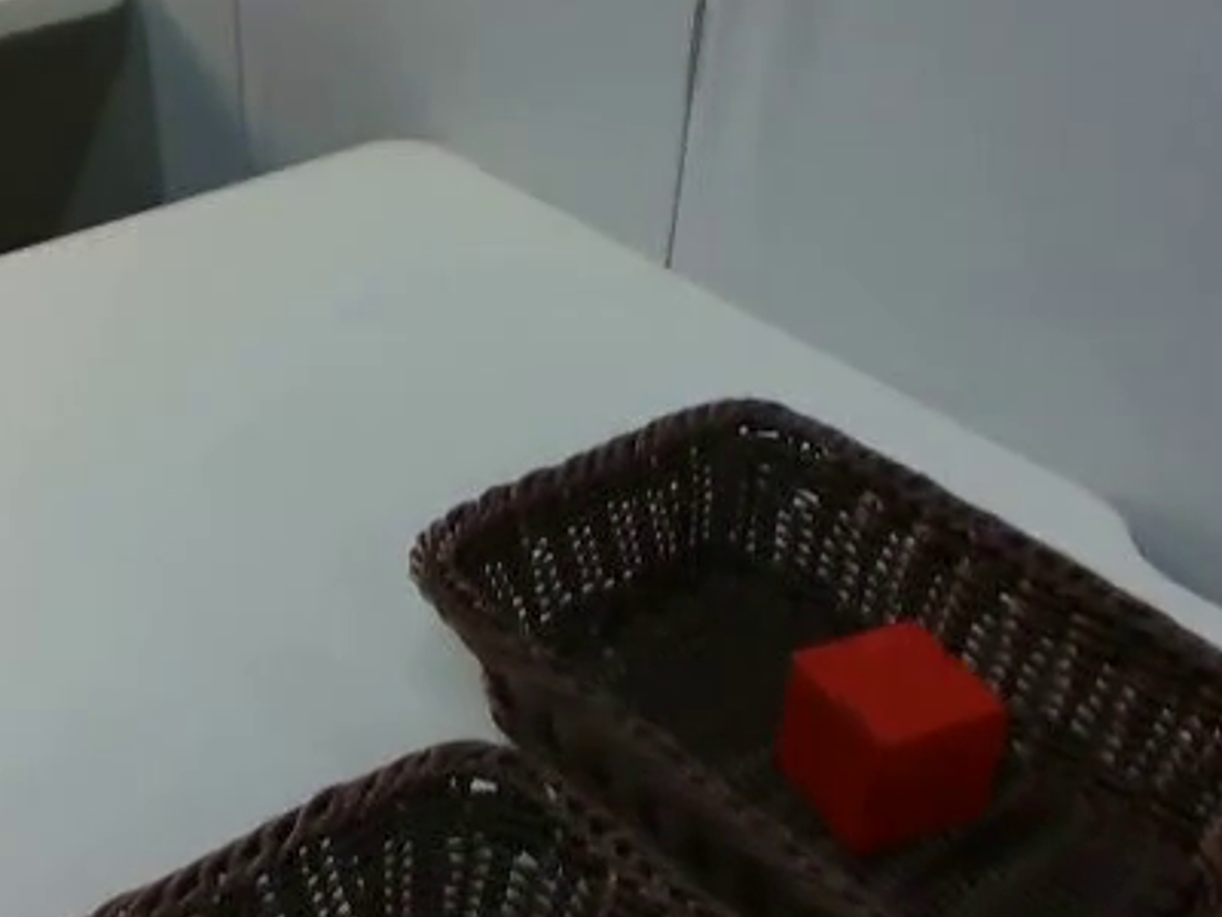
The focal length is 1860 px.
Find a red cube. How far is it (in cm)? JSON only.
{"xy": [893, 732], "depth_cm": 58.1}
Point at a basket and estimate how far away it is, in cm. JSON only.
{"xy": [636, 591], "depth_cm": 71.6}
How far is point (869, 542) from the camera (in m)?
0.699
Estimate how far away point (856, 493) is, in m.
0.701
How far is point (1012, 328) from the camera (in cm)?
81.3
